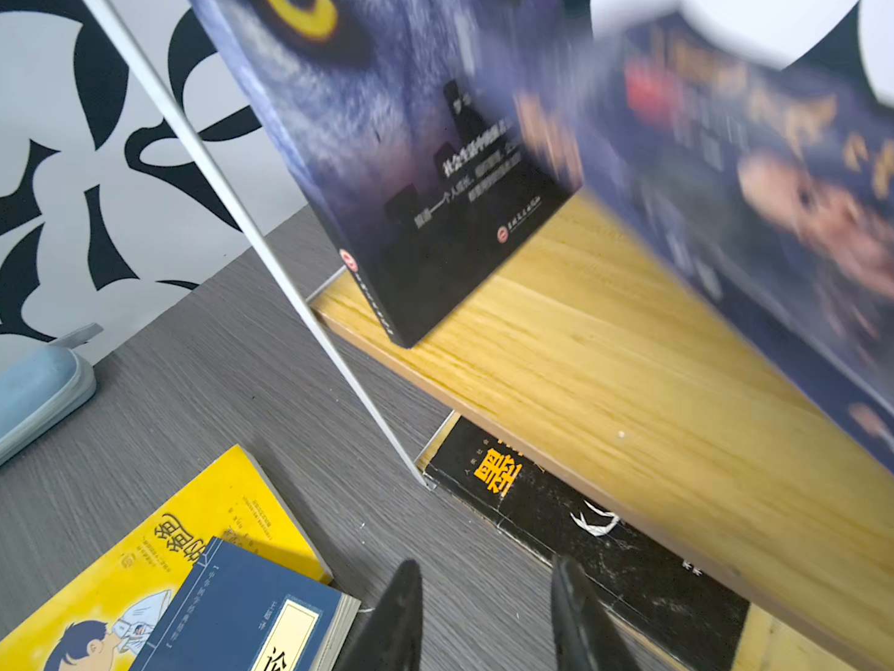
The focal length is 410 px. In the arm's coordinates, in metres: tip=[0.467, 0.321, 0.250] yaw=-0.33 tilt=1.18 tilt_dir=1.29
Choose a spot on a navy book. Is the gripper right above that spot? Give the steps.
Navy book: pixel (245, 641)
Where the gripper would land: (528, 667)
Gap right in the image ~ -0.182 m
Gap up in the image ~ 0.014 m
Image right, in the arm's axes = (cos(yaw), sin(yaw)) = (cos(-0.33), sin(-0.33)) = (0.946, -0.324)
Image up, in the arm's axes = (-sin(yaw), cos(yaw)) = (0.324, 0.946)
Move = gap right * image right + gap up * image up = -0.182 * (0.946, -0.324) + 0.014 * (0.324, 0.946) = (-0.168, 0.072) m
Goal = tip + move = (0.467, 0.321) + (-0.168, 0.072) = (0.299, 0.393) m
Length of the move = sqrt((-0.168)**2 + 0.072**2) = 0.183 m
Lined up (within 0.02 m)? 0.183 >= 0.02, so no
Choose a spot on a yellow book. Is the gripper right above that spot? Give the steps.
Yellow book: pixel (65, 656)
Where the gripper would land: (528, 667)
Gap right in the image ~ -0.325 m
Gap up in the image ~ 0.009 m
Image right, in the arm's axes = (cos(yaw), sin(yaw)) = (cos(-0.33), sin(-0.33)) = (0.946, -0.324)
Image up, in the arm's axes = (-sin(yaw), cos(yaw)) = (0.324, 0.946)
Move = gap right * image right + gap up * image up = -0.325 * (0.946, -0.324) + 0.009 * (0.324, 0.946) = (-0.305, 0.114) m
Goal = tip + move = (0.467, 0.321) + (-0.305, 0.114) = (0.162, 0.435) m
Length of the move = sqrt((-0.305)**2 + 0.114**2) = 0.326 m
Lined up (within 0.02 m)? 0.326 >= 0.02, so no
